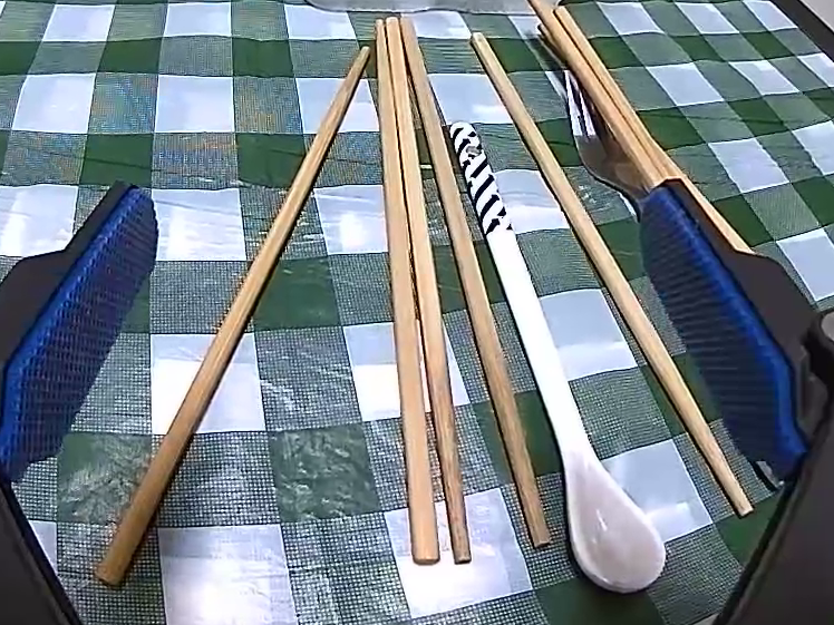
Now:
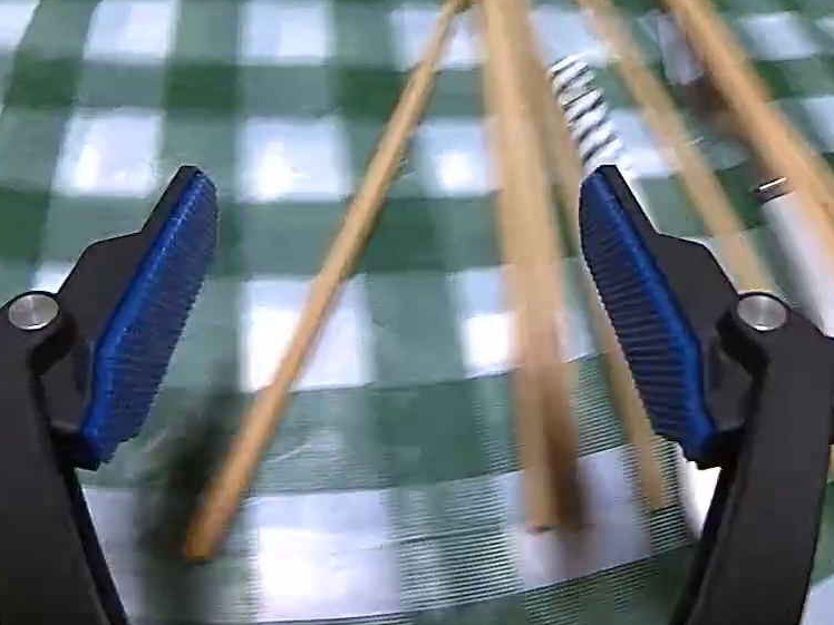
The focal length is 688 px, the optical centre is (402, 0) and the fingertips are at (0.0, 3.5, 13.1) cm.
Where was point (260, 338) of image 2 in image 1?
[165, 386]
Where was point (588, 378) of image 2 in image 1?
[470, 423]
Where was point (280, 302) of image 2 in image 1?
[184, 354]
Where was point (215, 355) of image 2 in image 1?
[123, 403]
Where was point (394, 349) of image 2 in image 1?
[290, 396]
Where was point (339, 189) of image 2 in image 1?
[241, 251]
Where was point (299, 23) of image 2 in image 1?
[209, 95]
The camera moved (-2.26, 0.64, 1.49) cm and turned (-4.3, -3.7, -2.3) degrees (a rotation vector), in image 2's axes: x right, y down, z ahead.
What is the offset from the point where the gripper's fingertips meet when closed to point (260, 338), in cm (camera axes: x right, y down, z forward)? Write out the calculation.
In image 1: (165, 386)
Lens distortion: too large to triangulate
Depth by eye ≈ 15.8 cm
Right of the camera ≈ -3.6 cm
Down from the camera ≈ 8.6 cm
Offset = (right, down, depth) - fingertips = (-3.6, 8.6, 15.8) - (0.0, 3.5, 13.1) = (-3.6, 5.1, 2.7) cm
Between the fingers? no
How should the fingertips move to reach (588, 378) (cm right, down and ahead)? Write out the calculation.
In image 1: (470, 423)
Lens distortion: too large to triangulate
Depth by eye ≈ 15.7 cm
Right of the camera ≈ 4.9 cm
Down from the camera ≈ 10.0 cm
Offset = (right, down, depth) - fingertips = (4.9, 10.0, 15.7) - (0.0, 3.5, 13.1) = (4.9, 6.5, 2.6) cm
Between the fingers? no
